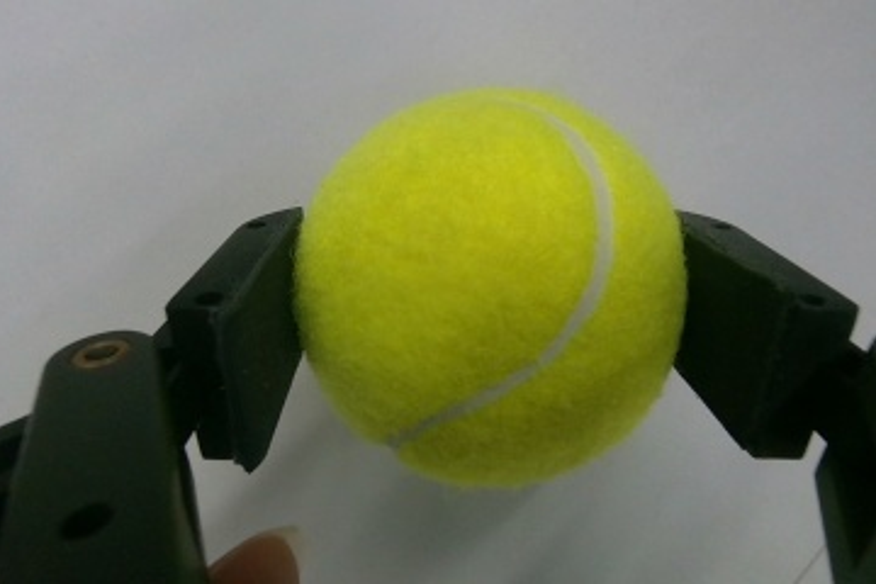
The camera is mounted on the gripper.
Please work out how wide the yellow-green tennis ball is.
=> around 6.7 cm
